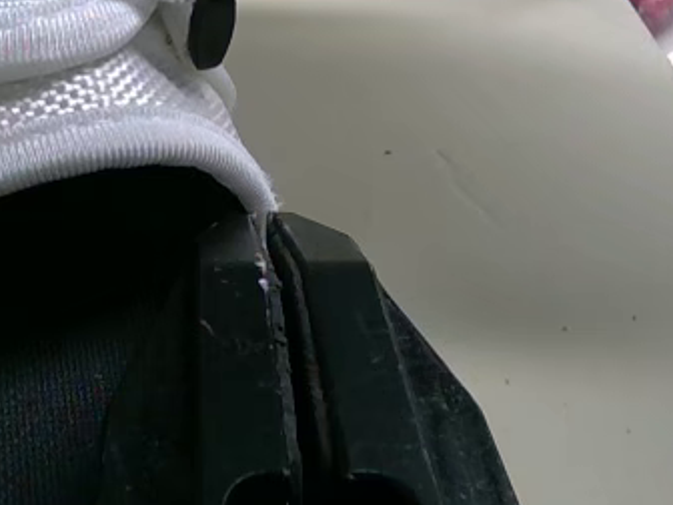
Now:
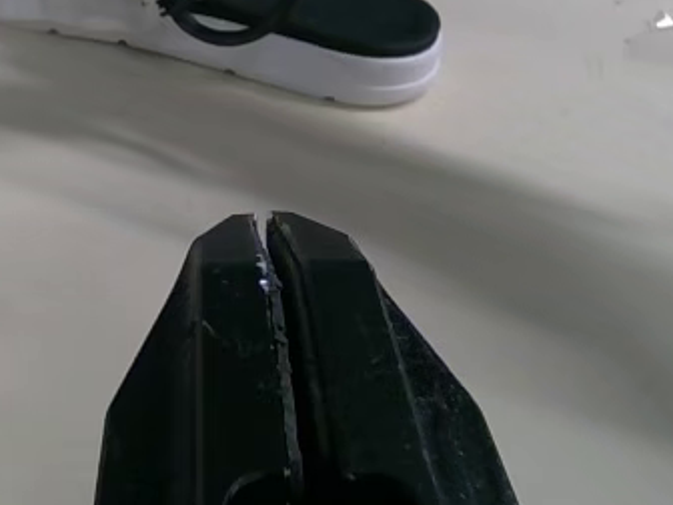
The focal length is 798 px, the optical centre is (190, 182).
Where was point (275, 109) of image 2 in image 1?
out of view
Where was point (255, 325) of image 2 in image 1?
on the gripper
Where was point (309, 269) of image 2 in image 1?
on the gripper
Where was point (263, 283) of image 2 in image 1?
on the gripper
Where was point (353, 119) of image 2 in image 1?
out of view
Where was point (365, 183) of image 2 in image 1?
out of view
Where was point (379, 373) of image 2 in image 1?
on the gripper
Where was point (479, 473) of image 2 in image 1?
on the gripper
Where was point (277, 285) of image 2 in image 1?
on the gripper
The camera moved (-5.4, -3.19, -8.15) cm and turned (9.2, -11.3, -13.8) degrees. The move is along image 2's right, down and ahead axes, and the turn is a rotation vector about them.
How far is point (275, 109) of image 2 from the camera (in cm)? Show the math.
Match in image 1: out of view, so can't triangulate
Depth by eye ≈ 31.7 cm
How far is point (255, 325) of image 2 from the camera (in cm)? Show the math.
Match in image 1: it moves with the camera, so can't triangulate
Depth by eye ≈ 7.0 cm
